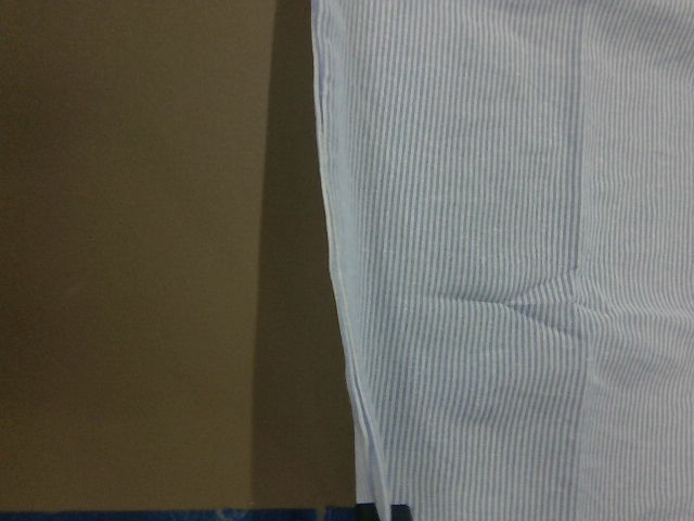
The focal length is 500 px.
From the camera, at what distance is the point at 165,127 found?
7.40 inches

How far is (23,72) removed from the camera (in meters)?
0.179

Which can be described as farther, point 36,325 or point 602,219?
point 602,219

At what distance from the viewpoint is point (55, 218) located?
176mm

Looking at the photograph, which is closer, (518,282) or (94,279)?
(94,279)

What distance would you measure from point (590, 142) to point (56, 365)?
233mm

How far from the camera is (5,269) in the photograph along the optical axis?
0.561 feet

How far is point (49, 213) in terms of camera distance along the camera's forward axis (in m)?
0.176

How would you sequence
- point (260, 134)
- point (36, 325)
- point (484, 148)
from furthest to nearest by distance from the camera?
point (484, 148)
point (260, 134)
point (36, 325)

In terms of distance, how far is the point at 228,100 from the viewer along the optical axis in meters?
0.194

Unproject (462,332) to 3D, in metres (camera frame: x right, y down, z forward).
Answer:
(0.046, 0.028, 0.203)

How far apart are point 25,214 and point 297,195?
0.312ft

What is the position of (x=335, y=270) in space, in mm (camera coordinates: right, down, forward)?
(-5, 3, 195)

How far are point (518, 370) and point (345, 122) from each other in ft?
0.400

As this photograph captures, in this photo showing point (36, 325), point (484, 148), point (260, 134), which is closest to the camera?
point (36, 325)

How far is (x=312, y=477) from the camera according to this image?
186mm

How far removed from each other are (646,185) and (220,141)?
0.190 meters

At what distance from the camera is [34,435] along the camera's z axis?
0.549 ft

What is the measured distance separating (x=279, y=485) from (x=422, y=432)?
0.057 meters

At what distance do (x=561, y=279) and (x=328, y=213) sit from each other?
0.340 ft

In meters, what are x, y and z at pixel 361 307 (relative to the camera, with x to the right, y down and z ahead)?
(0.005, 0.017, 0.196)

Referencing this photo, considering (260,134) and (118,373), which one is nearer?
(118,373)

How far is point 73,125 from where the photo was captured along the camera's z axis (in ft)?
0.593
